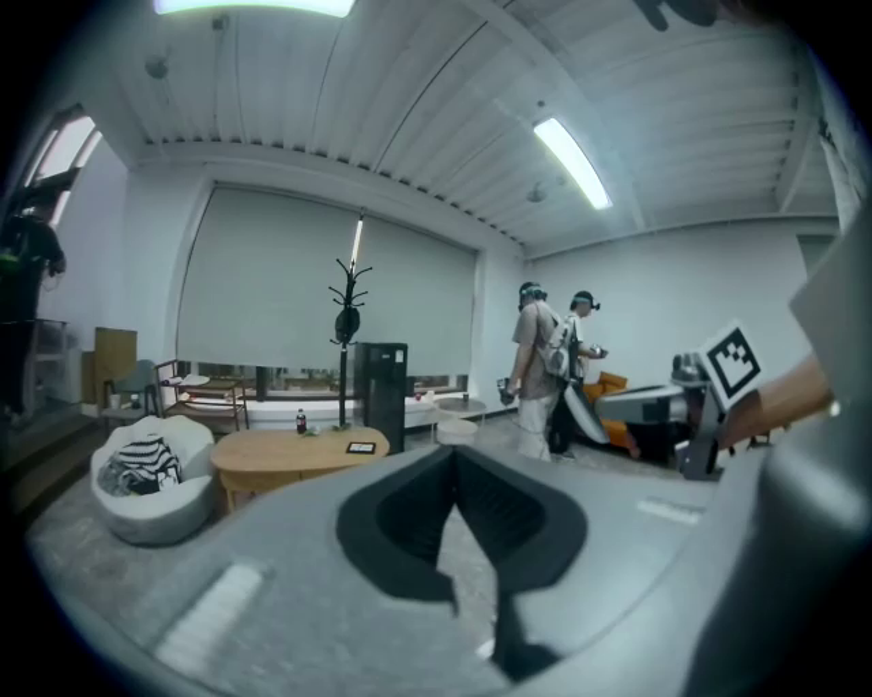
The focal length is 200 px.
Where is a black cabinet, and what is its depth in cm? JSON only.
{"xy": [382, 396], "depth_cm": 161.2}
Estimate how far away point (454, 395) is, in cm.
275.5
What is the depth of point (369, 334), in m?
2.080
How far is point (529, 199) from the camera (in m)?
1.568
